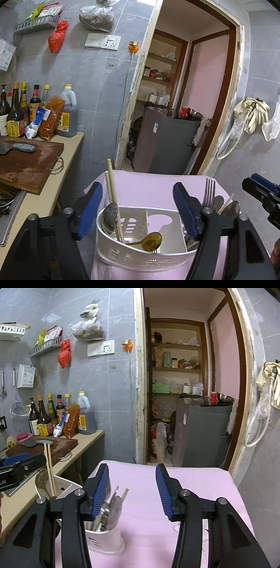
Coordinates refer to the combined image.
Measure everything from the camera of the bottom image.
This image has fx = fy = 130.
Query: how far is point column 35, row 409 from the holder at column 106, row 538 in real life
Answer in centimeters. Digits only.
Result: 84.4
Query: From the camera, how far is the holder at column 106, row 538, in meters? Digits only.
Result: 0.132
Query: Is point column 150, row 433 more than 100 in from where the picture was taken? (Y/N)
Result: N.
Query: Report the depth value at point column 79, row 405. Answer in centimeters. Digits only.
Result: 68.8
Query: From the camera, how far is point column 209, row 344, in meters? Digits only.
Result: 1.426
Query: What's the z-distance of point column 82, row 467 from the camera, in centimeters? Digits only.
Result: 92.5
